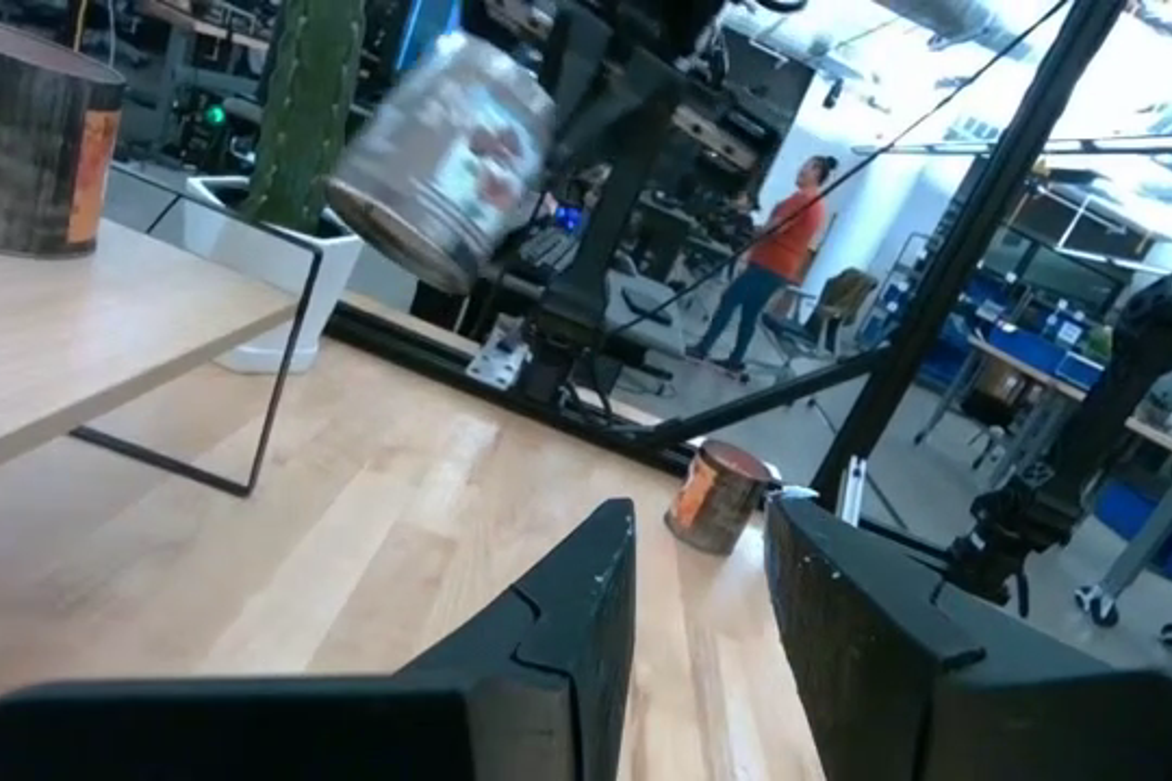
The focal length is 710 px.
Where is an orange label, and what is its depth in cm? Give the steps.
Position in the image: (100, 120)
Edges: (83, 239), (103, 110)
Size in pixels = sqrt((103 - 83)^2 + (239 - 110)^2) = 131 px
Real size ≈ 6.5 cm
Distance from the camera = focal length * real size / size in pixels = 710 * 6.5 / 131 = 35.2 cm
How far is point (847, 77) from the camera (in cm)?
531.1
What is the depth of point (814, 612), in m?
0.085
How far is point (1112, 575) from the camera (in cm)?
375.6
